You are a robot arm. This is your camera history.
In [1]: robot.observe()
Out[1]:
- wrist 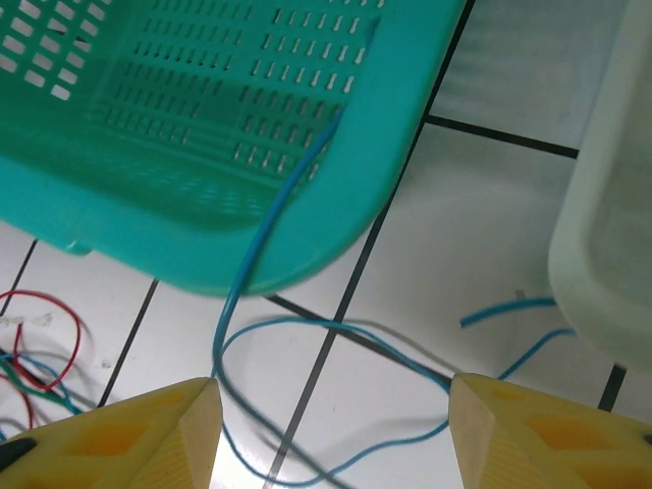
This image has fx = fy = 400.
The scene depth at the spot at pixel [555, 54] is 6.4 inches.
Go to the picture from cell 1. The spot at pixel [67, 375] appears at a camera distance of 8.6 inches.
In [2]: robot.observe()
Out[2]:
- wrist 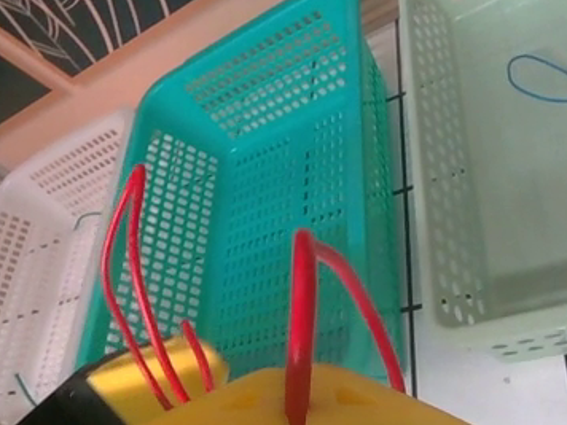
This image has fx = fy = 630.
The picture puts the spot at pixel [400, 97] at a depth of 21.6 inches.
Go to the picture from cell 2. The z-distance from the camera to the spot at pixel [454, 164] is 17.0 inches.
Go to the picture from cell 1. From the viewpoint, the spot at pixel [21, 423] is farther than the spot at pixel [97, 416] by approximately 5.9 inches.
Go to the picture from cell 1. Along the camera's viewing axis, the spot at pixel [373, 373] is 6.4 inches out.
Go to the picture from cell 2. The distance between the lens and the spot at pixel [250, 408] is 3.1 inches.
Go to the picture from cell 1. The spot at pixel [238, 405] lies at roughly 7.1 inches from the camera.
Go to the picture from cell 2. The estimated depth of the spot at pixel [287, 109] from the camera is 24.2 inches.
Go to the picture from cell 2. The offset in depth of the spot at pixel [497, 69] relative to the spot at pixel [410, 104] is 2.7 inches.
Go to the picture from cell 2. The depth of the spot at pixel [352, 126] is 16.1 inches.
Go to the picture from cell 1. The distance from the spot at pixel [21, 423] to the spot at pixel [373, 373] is 8.0 inches.
